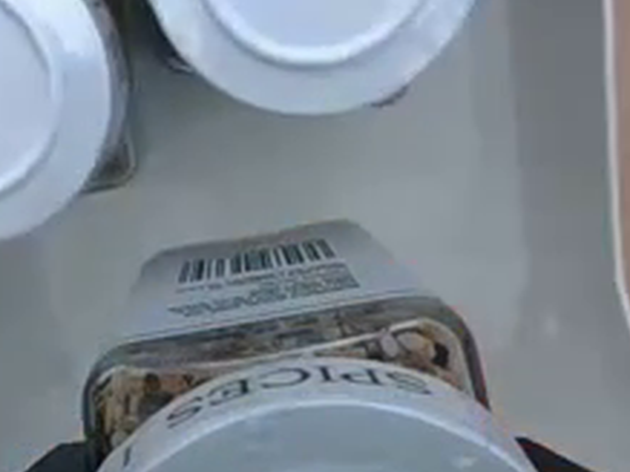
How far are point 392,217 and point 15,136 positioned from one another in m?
0.134

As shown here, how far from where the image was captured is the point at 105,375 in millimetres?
97

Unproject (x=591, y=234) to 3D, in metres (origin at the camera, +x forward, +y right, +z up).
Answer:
(0.254, 0.071, 0.000)

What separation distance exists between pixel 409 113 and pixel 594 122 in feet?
0.151

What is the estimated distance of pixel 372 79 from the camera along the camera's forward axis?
0.432 feet

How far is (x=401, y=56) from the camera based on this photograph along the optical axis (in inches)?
5.17

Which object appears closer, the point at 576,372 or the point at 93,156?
the point at 93,156

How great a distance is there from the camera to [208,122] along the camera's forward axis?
23.9cm

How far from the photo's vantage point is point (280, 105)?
0.132m

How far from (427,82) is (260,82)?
11.6 centimetres

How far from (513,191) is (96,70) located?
0.474 ft

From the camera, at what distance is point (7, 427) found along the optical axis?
0.836ft

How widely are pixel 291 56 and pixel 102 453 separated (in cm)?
6.1

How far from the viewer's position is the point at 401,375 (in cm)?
8.1

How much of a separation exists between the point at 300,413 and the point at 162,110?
0.175 meters

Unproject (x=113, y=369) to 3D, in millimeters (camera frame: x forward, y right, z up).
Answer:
(96, -21, -14)

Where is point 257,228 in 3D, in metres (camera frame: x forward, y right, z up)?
(0.247, -0.016, 0.002)

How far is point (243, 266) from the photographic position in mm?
121

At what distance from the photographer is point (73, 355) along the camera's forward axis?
250 millimetres
